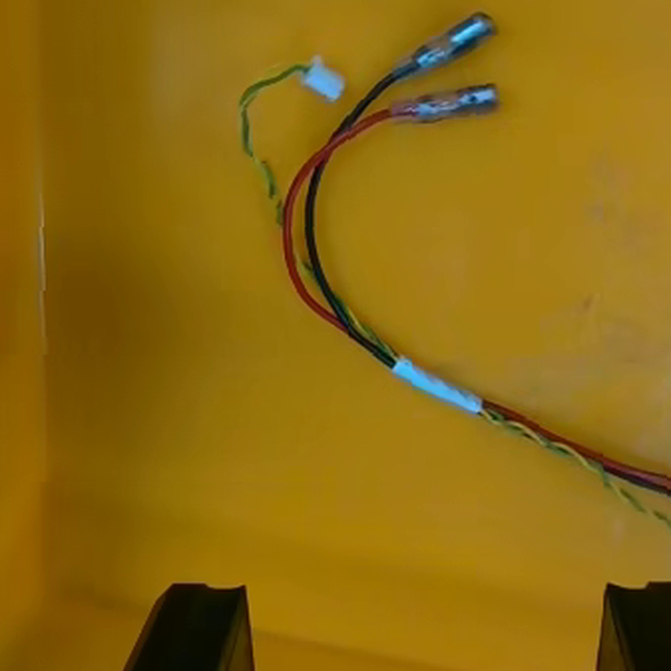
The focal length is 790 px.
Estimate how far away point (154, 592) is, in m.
0.236
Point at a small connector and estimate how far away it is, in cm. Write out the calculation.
Location: (472, 100)
Edges: (393, 113), (495, 97)
Size in the image = sqrt((495 - 393)^2 + (113 - 97)^2) = 103 px
Actual size: about 2.2 cm
Distance from the camera = focal length * actual size / size in the image = 790 * 2.2 / 103 = 16.9 cm
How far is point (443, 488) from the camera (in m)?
0.210
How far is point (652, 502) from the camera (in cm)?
20.6
